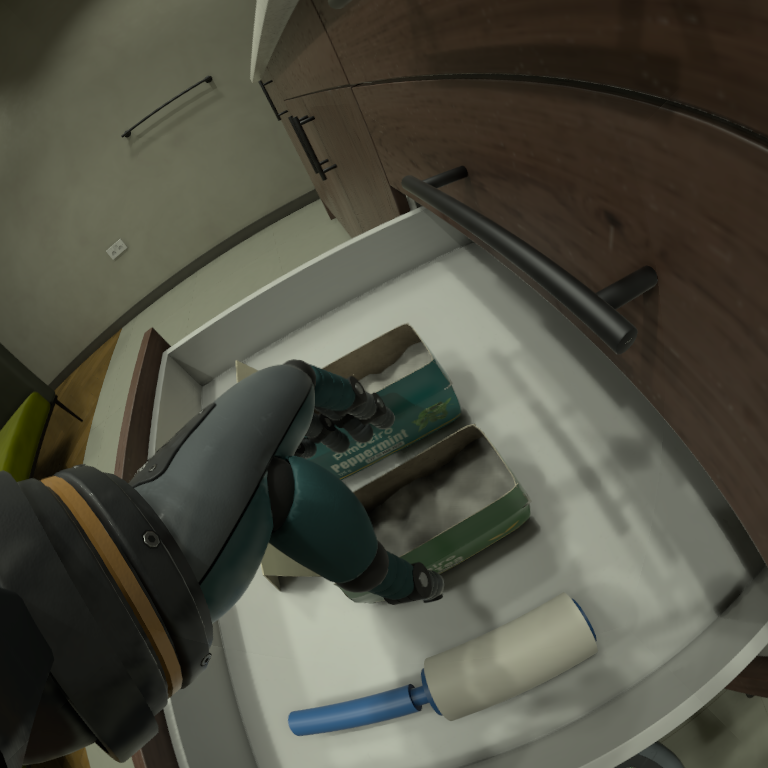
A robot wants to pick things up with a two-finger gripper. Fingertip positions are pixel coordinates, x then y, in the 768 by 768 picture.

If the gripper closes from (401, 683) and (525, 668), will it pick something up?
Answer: No

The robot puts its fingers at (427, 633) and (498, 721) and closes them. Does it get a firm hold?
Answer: Yes

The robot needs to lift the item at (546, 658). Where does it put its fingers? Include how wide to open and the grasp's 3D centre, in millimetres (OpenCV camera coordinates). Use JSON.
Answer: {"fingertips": [[485, 616], [527, 701]], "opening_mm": 71, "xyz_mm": [80, 179, 174]}

